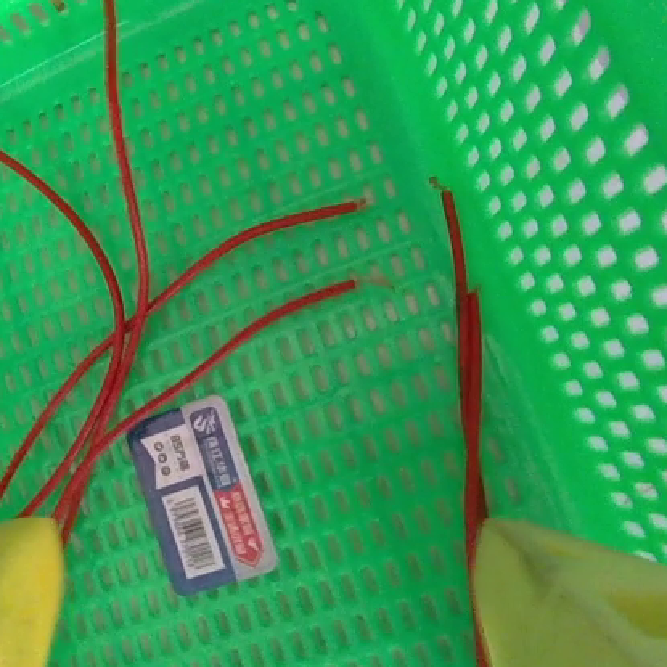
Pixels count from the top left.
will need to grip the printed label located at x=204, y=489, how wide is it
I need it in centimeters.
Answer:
About 3.3 cm.
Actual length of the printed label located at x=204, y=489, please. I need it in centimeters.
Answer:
It comes to about 5.5 cm.
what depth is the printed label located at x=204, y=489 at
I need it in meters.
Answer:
Approximately 0.192 m.
